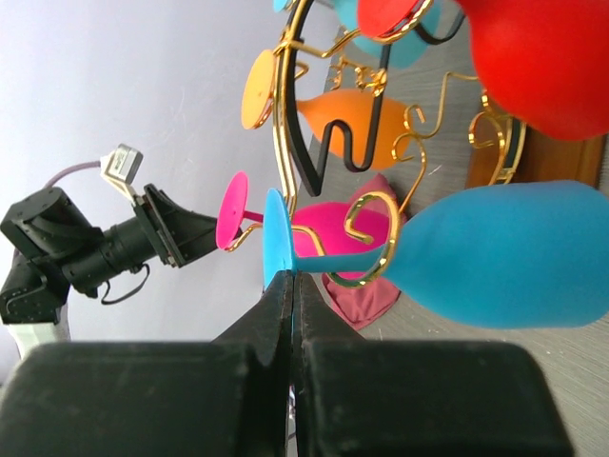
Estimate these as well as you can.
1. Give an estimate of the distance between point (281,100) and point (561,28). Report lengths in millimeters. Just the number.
164
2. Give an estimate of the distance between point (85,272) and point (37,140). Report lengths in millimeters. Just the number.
465
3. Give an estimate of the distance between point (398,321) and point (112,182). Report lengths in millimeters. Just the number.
417
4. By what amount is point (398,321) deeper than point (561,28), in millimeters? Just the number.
347
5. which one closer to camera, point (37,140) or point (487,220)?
point (487,220)
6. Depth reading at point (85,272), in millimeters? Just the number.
424
